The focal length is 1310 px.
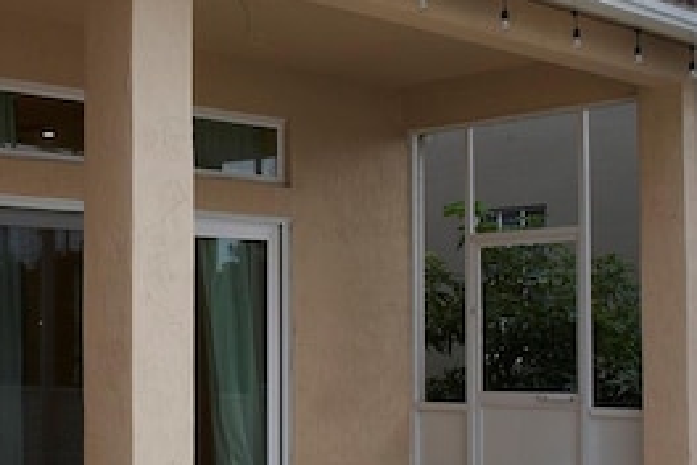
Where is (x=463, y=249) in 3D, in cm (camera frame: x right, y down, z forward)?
(82, 13, 961)

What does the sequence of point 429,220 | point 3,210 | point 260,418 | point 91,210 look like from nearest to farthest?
point 91,210, point 3,210, point 260,418, point 429,220

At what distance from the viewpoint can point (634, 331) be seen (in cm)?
896

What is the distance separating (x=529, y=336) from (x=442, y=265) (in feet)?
3.41

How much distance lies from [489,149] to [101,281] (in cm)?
564

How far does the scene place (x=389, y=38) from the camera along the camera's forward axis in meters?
7.92

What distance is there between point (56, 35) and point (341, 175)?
8.13 feet

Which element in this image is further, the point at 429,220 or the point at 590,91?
the point at 429,220

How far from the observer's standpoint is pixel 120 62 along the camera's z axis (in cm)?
502

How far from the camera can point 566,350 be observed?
8945 mm

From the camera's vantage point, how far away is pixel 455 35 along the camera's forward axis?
22.5 feet

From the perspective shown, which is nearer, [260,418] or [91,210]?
[91,210]

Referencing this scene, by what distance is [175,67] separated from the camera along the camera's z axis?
16.9 feet

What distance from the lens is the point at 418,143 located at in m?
9.65

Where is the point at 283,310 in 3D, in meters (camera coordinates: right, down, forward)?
(-0.43, 0.51, 8.64)

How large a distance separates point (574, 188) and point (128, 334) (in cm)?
541

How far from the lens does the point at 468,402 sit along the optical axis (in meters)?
9.16

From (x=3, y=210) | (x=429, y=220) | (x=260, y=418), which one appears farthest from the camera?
(x=429, y=220)

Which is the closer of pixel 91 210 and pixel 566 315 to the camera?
pixel 91 210

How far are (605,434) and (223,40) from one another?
3478 millimetres

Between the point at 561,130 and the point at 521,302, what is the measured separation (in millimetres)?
1559

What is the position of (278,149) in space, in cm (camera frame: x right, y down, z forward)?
(-47, -55, 876)

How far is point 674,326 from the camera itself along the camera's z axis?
26.7ft
